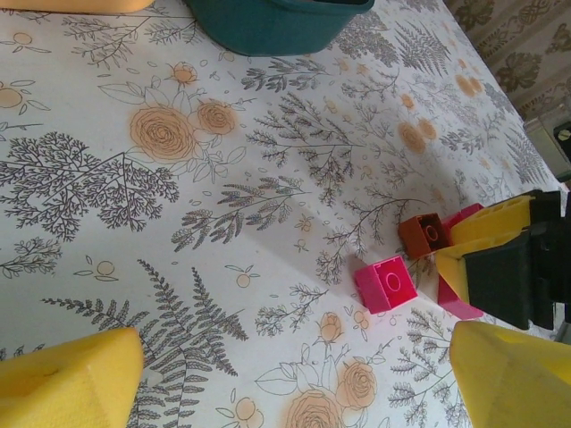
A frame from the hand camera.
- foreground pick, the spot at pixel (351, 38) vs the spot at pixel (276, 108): The spot at pixel (276, 108).
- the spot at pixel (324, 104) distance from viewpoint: 12 inches.
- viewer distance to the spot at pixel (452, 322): 11 inches.
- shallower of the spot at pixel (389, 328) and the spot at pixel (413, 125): The spot at pixel (389, 328).
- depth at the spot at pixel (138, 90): 9 inches.
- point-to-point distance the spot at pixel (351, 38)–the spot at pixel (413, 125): 5 inches.
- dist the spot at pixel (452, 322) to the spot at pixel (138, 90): 12 inches.
